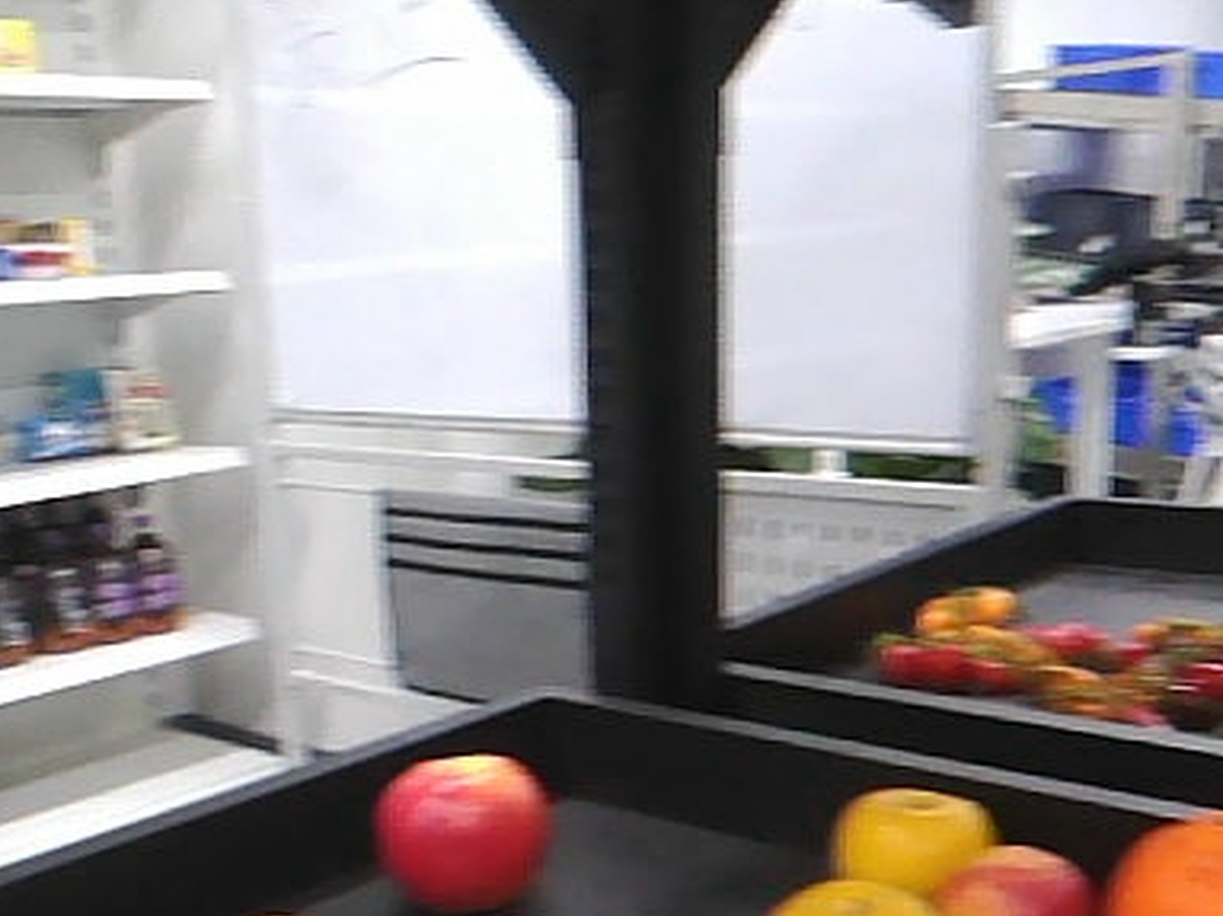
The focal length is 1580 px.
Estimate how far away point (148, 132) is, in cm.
288.1
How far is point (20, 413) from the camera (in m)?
2.778
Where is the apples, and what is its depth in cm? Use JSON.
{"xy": [467, 828], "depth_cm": 85.9}
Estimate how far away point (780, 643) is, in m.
1.280
